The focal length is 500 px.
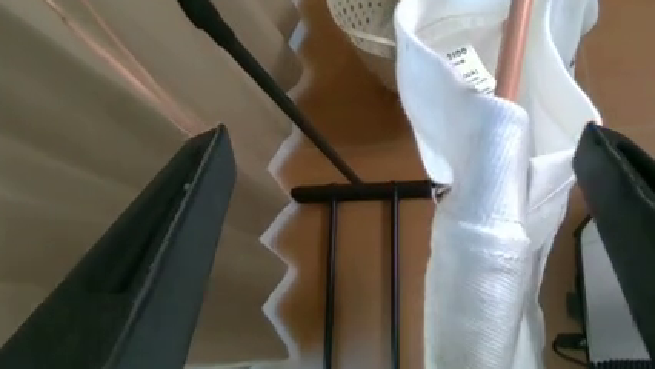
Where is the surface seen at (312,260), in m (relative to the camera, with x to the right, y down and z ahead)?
(-0.036, 0.192, 1.311)

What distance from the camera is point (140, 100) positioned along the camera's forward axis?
2.602 feet

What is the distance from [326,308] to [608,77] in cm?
90.3

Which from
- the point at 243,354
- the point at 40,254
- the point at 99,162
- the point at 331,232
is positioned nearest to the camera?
the point at 40,254

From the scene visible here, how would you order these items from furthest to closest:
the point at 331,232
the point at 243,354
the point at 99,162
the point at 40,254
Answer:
the point at 331,232 > the point at 243,354 > the point at 99,162 > the point at 40,254

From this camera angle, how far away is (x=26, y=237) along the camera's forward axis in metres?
0.614

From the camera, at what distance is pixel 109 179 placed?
81.4cm

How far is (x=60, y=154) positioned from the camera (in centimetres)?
71.7

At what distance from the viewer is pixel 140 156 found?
0.849m

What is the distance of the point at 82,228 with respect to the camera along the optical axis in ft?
2.221

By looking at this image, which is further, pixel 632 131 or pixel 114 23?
pixel 632 131

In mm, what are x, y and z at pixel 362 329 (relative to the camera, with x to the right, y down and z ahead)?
(84, 344, 1218)

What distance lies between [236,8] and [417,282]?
750 millimetres

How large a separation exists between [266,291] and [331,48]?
717 millimetres

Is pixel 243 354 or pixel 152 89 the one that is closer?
pixel 152 89

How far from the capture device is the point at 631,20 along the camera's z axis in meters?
1.214

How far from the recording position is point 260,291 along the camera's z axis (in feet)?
3.902

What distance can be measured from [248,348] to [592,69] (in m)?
1.050

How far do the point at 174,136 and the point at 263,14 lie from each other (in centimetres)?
49.3

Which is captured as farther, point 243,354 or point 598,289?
point 243,354

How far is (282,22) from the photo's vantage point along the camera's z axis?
4.498 feet

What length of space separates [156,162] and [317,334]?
23.89 inches

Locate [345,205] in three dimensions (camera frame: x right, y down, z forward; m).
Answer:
(0.047, 0.052, 1.325)
